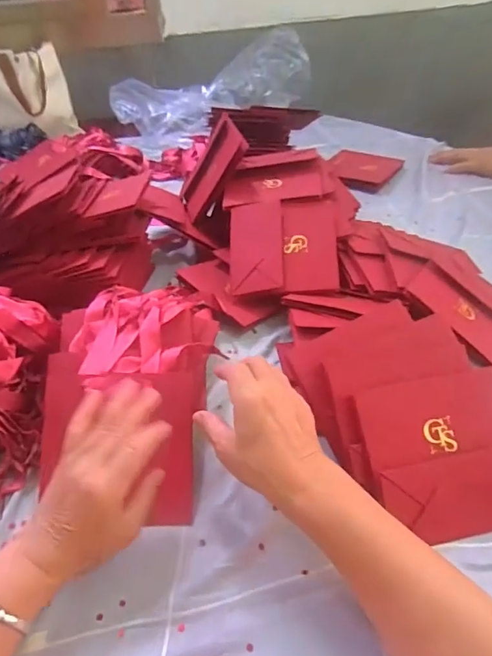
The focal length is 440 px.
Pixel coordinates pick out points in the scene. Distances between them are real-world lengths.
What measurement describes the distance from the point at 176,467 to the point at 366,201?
0.673 metres

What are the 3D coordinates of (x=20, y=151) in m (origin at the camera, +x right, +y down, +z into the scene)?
(-0.526, -0.406, 1.033)

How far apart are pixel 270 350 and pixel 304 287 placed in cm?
9.8

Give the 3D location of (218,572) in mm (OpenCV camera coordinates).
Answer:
(-23, 202, 353)

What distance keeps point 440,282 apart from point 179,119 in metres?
0.830

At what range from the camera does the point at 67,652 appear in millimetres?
305

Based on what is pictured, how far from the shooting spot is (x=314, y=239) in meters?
0.606

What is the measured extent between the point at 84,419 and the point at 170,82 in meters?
1.223

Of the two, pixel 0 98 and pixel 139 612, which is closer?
pixel 139 612

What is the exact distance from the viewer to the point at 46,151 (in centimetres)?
94.1

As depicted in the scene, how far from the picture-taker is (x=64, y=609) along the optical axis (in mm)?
327

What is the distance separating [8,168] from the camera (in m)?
0.980

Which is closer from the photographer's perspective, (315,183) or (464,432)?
(464,432)

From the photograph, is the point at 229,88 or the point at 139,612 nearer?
the point at 139,612

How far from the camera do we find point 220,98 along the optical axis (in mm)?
1198

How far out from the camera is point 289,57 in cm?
116.5

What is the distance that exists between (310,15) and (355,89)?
28.4cm

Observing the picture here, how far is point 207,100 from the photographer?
1.196m

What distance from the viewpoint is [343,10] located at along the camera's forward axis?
56.45 inches

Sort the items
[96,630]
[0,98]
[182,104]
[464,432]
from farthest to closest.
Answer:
[182,104] > [0,98] > [464,432] > [96,630]

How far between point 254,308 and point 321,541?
359 millimetres

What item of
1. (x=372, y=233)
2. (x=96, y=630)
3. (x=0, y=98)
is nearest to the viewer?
(x=96, y=630)

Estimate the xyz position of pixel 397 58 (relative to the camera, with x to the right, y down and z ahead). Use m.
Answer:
(0.503, -0.893, 1.567)
